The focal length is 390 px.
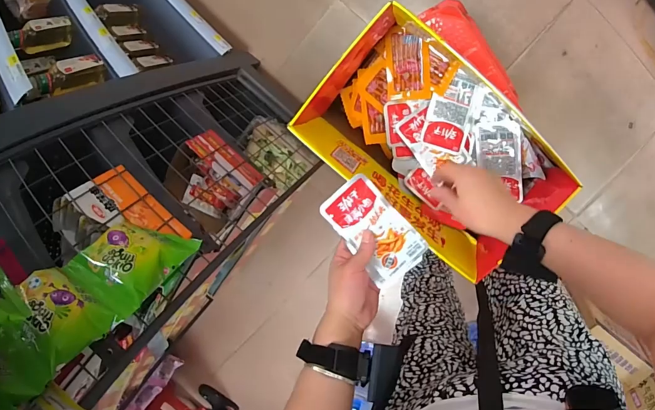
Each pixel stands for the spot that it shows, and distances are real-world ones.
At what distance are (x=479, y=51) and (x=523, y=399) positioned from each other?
20.51 inches

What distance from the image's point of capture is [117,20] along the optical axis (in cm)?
87.9

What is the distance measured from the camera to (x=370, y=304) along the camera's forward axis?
0.435 meters

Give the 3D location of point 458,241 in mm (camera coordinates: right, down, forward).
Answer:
(193, 57, 551)

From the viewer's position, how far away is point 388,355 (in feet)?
1.331

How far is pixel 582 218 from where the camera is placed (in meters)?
1.019

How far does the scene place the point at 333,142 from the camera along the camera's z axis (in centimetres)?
53.0

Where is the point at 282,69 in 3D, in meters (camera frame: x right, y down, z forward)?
(-0.146, -0.396, 1.097)

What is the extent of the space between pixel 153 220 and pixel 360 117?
0.343 metres

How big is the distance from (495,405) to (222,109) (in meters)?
0.780

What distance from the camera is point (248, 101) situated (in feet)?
3.064

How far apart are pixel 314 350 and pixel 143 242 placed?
21.5cm

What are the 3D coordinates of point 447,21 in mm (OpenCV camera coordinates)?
(193, -309, 572)

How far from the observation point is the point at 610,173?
3.005ft

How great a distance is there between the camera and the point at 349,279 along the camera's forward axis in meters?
0.426

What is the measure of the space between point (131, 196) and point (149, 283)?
0.620ft

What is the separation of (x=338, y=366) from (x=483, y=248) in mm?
307

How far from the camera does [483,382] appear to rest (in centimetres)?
34.1
